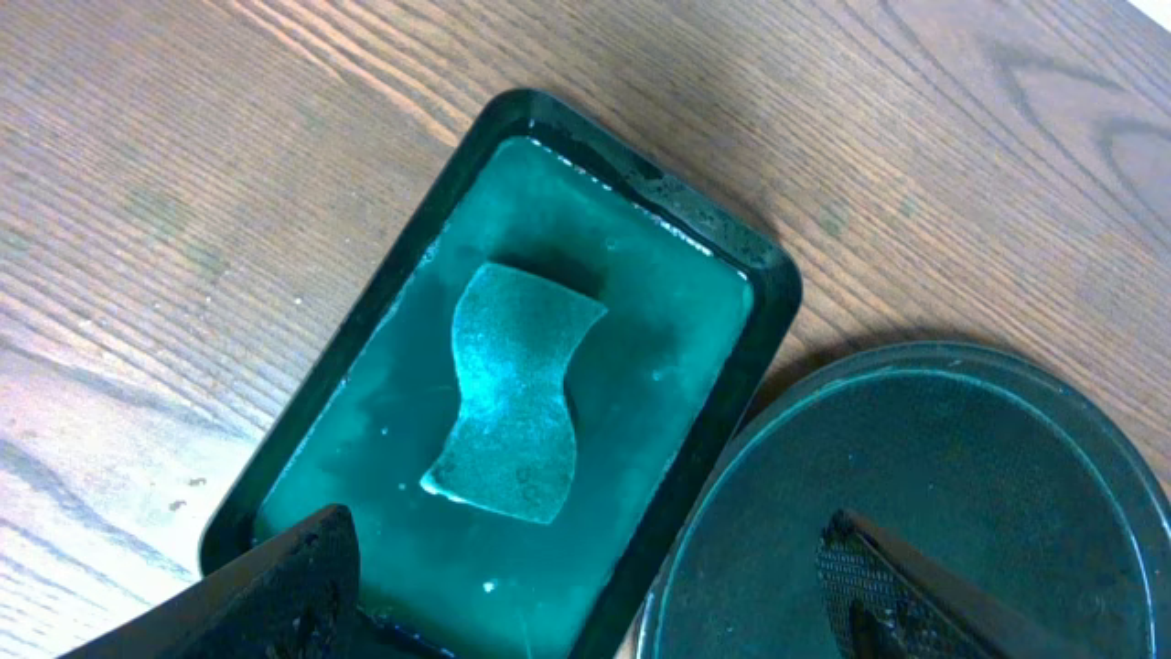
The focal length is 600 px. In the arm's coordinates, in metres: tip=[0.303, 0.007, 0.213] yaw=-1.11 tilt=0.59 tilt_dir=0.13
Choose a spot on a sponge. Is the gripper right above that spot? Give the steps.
Sponge: at (513, 396)
Spot straight below the gripper: (500, 440)
Offset right in the picture ≈ 0.005 m
Offset up in the picture ≈ 0.021 m
Picture right, in the arm's axes = (cos(yaw), sin(yaw)) = (cos(-1.11), sin(-1.11)) = (0.445, -0.896)
Picture up, in the arm's axes = (-sin(yaw), cos(yaw)) = (0.896, 0.445)
Move = offset right × picture right + offset up × picture up = 0.005 × (0.445, -0.896) + 0.021 × (0.896, 0.445) = (0.021, 0.005) m
New position = tip + move = (0.303, 0.007) + (0.021, 0.005) = (0.324, 0.012) m
Distance to move = √(0.021² + 0.005²) = 0.022 m
Lined up (within 0.02 m)? 0.022 ≥ 0.02, so no
